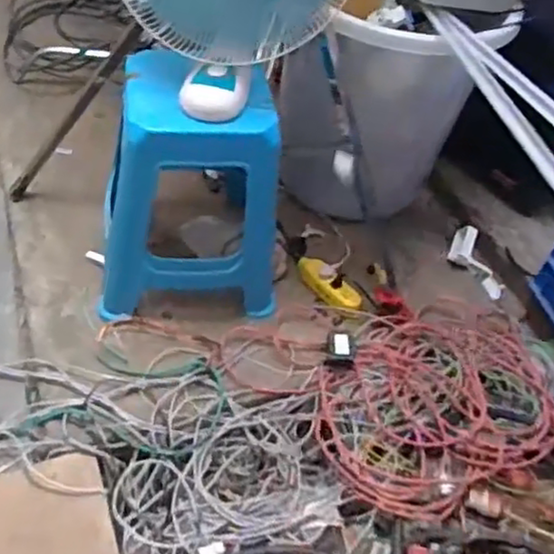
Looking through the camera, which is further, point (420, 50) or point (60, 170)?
point (60, 170)

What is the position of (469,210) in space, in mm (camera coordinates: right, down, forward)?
(499, -185, 1863)

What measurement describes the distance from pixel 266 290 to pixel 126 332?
0.296 metres

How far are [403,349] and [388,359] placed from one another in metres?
0.036

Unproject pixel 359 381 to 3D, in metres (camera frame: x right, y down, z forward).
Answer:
(0.155, 0.197, 1.411)

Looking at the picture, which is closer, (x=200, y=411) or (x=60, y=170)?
(x=200, y=411)

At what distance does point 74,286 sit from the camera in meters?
1.476

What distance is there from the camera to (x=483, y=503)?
1353 mm

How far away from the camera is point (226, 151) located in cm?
118.3

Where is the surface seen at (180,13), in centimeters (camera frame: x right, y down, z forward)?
(-18.2, -50.2, 122.5)

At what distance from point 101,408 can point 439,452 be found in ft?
2.097

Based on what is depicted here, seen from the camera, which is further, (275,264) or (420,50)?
(275,264)

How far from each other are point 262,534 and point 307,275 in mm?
533

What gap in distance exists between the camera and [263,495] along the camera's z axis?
1291 millimetres

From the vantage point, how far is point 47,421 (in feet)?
4.144

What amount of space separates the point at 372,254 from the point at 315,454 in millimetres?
462

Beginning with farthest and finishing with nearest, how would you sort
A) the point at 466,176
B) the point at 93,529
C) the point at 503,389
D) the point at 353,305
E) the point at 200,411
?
1. the point at 466,176
2. the point at 503,389
3. the point at 353,305
4. the point at 200,411
5. the point at 93,529

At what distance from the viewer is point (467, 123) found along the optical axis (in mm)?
1940

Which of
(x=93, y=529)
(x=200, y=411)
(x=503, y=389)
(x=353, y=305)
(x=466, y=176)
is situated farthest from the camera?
(x=466, y=176)

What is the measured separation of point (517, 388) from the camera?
1.623 m

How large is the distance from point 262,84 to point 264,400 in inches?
24.13

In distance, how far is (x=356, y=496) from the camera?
4.301ft

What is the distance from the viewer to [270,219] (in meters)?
1.312
